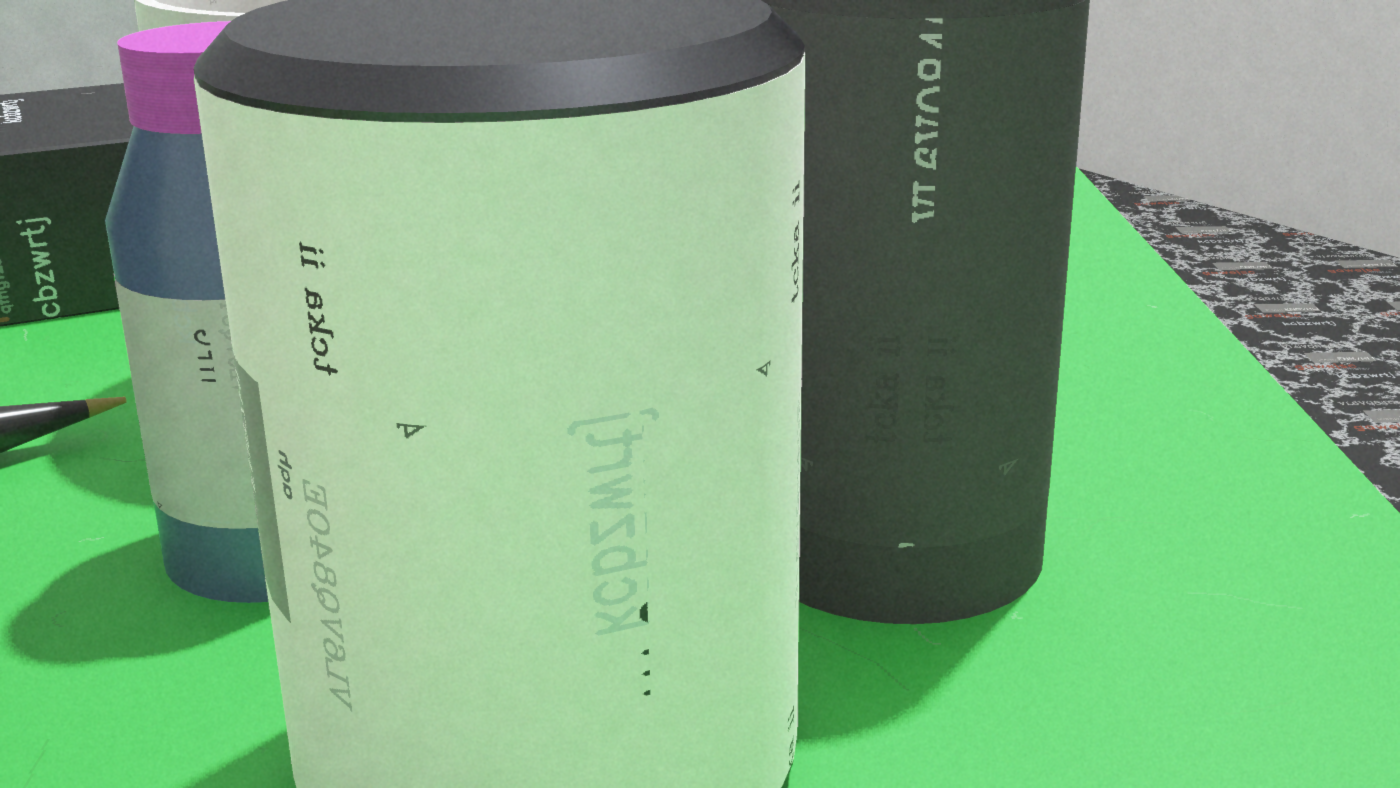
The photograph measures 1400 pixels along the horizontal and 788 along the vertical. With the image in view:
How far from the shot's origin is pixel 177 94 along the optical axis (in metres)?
0.246

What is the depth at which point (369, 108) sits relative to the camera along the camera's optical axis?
0.158m

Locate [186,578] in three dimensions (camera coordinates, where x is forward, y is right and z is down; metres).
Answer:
(0.278, -0.093, 0.033)

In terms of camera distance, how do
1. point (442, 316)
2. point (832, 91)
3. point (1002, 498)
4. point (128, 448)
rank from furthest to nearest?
point (128, 448) → point (1002, 498) → point (832, 91) → point (442, 316)

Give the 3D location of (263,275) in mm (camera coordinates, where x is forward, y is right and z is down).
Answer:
(174, -49, -13)

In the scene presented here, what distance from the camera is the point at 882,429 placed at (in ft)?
0.826

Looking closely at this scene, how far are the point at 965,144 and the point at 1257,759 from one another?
101mm

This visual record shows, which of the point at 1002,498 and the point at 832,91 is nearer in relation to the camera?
the point at 832,91

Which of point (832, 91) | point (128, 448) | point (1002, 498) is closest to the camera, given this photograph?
point (832, 91)

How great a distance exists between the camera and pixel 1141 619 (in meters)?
0.266

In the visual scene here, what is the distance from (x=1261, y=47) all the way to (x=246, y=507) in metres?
3.631

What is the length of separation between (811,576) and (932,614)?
2.2 cm

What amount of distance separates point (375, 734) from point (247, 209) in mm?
67

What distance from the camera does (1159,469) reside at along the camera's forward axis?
0.320 meters

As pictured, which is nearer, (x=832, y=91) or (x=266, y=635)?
(x=832, y=91)

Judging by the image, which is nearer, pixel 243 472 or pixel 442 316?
pixel 442 316

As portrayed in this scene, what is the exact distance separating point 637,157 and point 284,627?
0.267ft

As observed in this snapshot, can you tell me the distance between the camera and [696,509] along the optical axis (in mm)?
183

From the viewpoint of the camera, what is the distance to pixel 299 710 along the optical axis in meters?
0.203

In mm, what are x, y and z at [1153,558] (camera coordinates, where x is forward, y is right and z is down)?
(285, 84, 30)

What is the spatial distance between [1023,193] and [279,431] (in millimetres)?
121

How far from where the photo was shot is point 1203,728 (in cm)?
23.6

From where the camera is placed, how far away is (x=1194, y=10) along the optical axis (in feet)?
12.026
